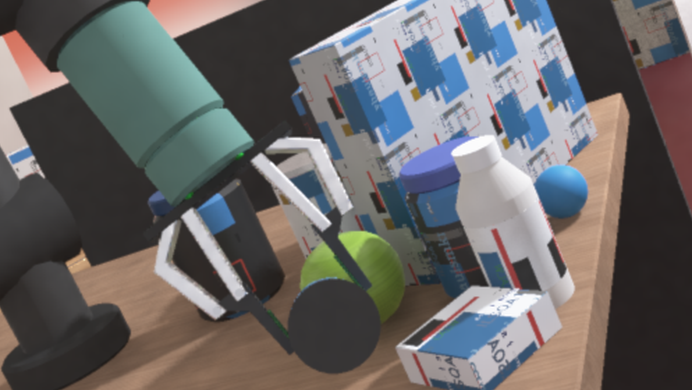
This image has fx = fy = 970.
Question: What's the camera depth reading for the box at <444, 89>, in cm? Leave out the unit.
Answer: 78.7

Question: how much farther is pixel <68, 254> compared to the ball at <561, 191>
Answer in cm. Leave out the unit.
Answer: 19.1

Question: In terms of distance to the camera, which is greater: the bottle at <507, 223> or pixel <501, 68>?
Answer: pixel <501, 68>

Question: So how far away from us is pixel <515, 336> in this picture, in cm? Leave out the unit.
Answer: 58.1

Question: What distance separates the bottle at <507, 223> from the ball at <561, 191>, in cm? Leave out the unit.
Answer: 14.8

